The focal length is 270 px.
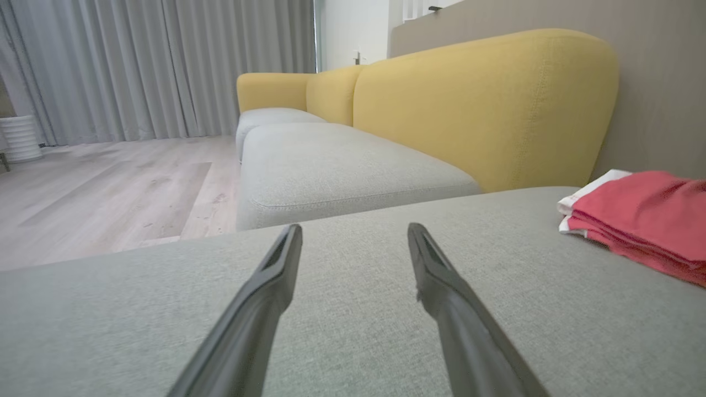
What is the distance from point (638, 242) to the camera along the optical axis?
248 millimetres

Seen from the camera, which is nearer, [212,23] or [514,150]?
[514,150]

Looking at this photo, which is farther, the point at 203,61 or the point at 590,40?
the point at 203,61

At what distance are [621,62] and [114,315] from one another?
106.3 centimetres

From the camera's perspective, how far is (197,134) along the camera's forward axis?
123.22 inches

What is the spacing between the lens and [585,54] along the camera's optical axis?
1.822 ft

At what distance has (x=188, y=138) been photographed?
3007 millimetres

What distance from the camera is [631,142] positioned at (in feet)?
2.103

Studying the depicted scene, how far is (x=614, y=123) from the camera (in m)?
0.667

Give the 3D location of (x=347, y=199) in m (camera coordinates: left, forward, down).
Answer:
(0.011, 0.532, -0.022)

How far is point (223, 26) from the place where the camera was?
2848 millimetres

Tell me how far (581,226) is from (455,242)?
0.476 feet

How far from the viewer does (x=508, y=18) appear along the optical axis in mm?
921

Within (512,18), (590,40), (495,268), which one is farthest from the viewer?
(512,18)

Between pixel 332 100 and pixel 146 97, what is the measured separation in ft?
7.759

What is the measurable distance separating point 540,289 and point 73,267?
0.423 metres

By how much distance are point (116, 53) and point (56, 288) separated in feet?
11.825

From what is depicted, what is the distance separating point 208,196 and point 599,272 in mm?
1555

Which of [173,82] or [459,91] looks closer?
[459,91]

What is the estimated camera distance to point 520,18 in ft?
2.877

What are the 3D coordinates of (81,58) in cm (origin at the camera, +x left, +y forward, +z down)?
(268.0, 249.7, -150.5)

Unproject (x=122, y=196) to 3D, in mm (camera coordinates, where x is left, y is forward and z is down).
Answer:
(1235, 1406, -73)

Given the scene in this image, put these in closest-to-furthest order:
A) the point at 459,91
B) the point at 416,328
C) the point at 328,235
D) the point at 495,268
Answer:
1. the point at 416,328
2. the point at 495,268
3. the point at 328,235
4. the point at 459,91
